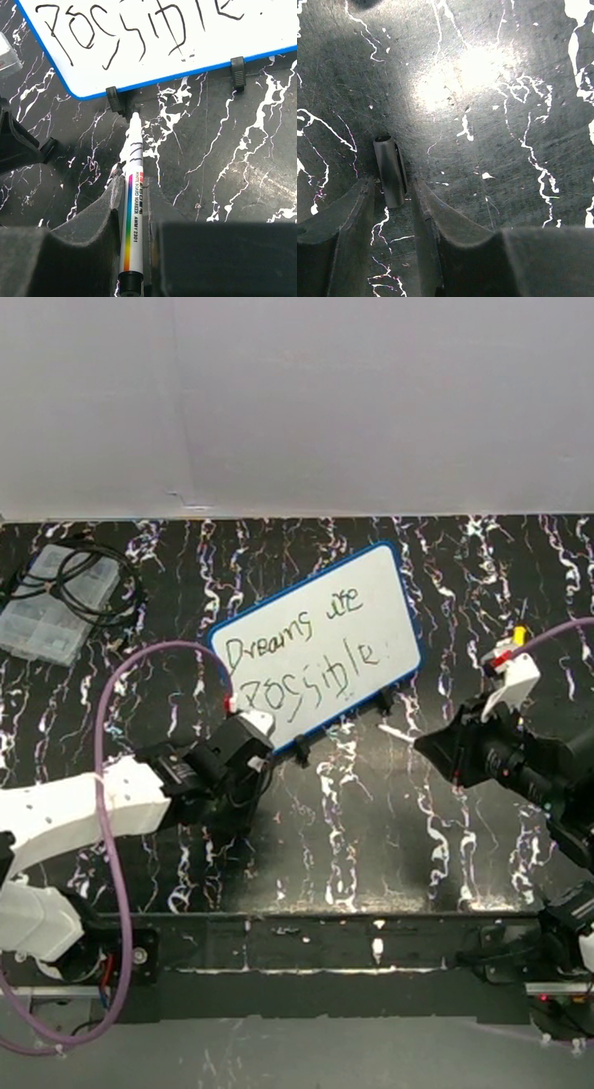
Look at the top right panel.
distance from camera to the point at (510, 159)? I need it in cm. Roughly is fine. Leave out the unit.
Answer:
17
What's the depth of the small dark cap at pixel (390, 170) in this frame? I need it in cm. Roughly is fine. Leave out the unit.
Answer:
14
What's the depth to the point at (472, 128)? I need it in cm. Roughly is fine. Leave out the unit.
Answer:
16
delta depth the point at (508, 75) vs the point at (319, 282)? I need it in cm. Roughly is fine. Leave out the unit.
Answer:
10
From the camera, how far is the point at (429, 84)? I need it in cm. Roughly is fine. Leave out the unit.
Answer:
14
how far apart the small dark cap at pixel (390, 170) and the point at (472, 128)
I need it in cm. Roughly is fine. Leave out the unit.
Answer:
5
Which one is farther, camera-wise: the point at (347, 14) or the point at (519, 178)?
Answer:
point at (519, 178)
